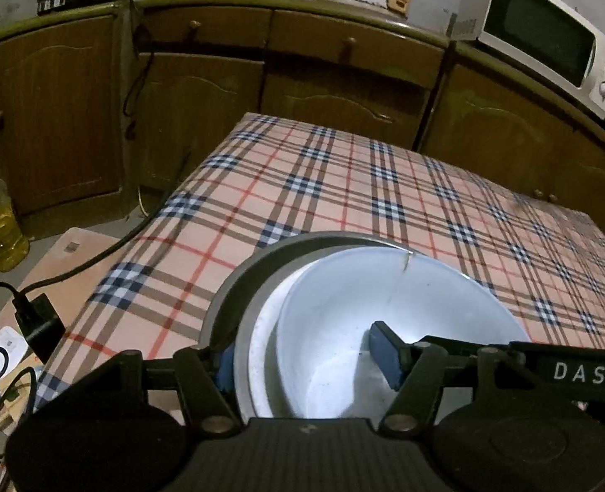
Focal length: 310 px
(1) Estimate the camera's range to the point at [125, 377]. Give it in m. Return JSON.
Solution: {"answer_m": 0.072}
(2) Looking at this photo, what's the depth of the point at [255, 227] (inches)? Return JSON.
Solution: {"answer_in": 10.5}
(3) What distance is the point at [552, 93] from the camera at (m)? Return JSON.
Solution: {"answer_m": 0.477}
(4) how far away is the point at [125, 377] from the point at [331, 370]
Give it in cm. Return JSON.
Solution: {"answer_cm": 9.5}
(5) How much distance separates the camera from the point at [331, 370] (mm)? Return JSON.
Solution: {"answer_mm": 138}
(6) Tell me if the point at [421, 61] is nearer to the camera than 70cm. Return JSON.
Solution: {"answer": true}
